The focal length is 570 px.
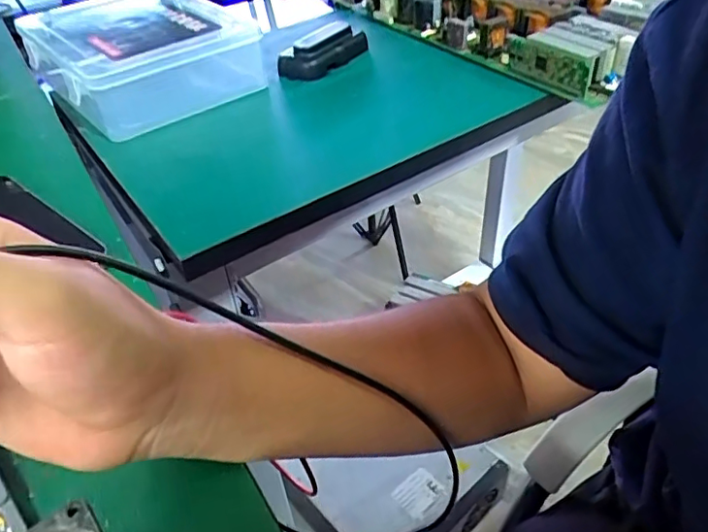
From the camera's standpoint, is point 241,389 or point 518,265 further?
point 518,265

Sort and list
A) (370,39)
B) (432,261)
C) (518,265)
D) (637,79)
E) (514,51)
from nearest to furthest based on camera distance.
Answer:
(637,79) < (518,265) < (514,51) < (370,39) < (432,261)

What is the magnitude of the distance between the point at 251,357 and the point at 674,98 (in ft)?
0.669

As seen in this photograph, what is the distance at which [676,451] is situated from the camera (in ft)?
1.003

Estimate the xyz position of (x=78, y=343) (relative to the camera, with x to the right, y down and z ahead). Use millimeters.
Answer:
(-80, 22, 165)

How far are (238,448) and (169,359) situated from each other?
0.060 meters

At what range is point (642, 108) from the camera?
0.252 metres

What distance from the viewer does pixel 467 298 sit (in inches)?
14.70

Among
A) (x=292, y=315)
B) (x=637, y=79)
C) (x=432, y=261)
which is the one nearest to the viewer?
(x=637, y=79)

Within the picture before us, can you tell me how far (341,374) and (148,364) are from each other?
94 millimetres

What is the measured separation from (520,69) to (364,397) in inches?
15.70

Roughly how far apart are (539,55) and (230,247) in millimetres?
331

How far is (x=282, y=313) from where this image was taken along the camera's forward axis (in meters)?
1.368

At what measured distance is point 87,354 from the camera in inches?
6.60

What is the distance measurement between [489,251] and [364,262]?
0.345m

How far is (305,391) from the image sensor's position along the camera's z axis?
0.787ft

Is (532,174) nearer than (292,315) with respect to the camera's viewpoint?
No

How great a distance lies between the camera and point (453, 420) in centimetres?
31.5

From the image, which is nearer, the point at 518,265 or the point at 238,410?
the point at 238,410

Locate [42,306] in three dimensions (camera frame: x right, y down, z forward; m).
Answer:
(-0.088, 0.011, 0.160)

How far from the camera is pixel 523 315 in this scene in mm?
324

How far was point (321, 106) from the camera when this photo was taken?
566 millimetres

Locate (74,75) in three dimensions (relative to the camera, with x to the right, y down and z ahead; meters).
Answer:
(-0.243, -0.166, 0.494)
